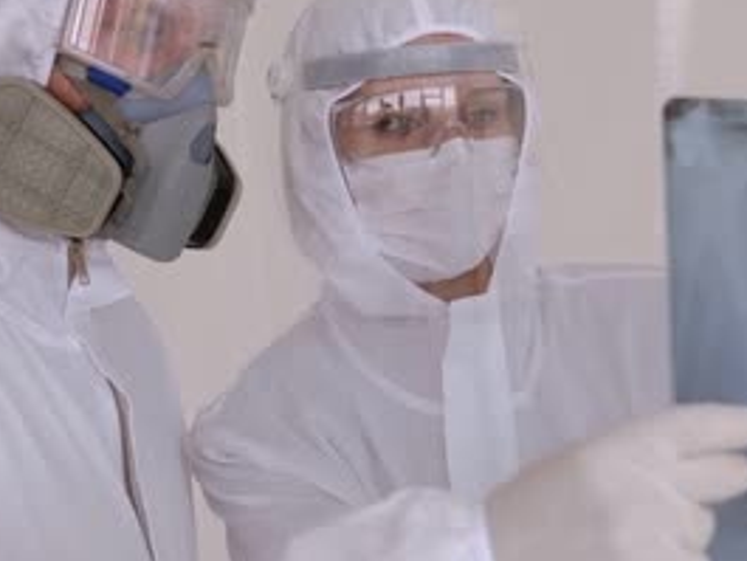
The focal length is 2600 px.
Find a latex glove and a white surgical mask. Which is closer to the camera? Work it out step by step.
Latex glove: pixel (618, 522), depth ≈ 164.0 cm
White surgical mask: pixel (438, 204), depth ≈ 254.6 cm
Depths: 164.0 < 254.6
Closer to the camera: latex glove
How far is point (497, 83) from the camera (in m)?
2.616
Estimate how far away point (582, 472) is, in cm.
164.9
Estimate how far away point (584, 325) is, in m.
2.628
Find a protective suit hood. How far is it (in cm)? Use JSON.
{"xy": [15, 38], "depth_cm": 220.0}
